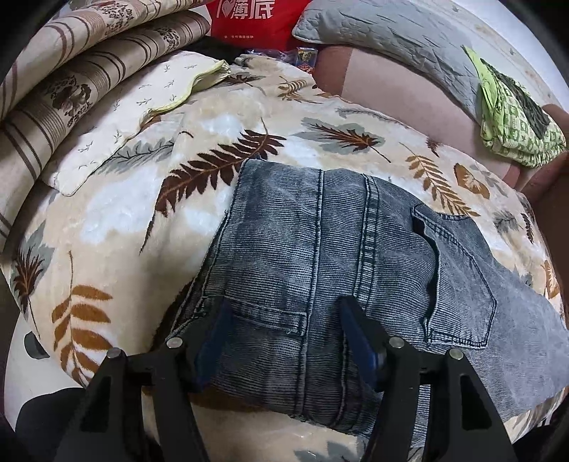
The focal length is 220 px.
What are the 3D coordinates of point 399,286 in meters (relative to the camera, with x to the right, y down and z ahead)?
(0.071, 0.026, 0.118)

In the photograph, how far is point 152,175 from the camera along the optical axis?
17.9 cm

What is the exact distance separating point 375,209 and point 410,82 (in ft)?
1.828

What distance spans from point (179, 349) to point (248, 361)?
3.8cm

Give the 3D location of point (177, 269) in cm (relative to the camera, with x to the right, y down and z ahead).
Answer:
(-7.2, 1.7, 13.6)

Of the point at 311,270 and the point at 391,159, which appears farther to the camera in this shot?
the point at 391,159

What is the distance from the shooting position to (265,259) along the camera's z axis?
126 mm

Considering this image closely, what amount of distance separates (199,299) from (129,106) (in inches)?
13.61

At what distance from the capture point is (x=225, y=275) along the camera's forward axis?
0.121m

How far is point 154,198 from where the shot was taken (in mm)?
164

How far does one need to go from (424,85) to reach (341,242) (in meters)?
0.612

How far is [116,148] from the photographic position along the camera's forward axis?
206 millimetres

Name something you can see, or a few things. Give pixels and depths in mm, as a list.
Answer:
- pants (320, 256): 128 mm
- leaf-print blanket (117, 220): 147 mm

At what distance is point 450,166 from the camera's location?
0.341 meters

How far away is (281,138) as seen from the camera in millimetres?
259

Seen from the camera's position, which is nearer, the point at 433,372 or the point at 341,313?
the point at 433,372

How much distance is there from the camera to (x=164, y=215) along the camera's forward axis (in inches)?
5.50

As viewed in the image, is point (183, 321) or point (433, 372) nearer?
point (433, 372)
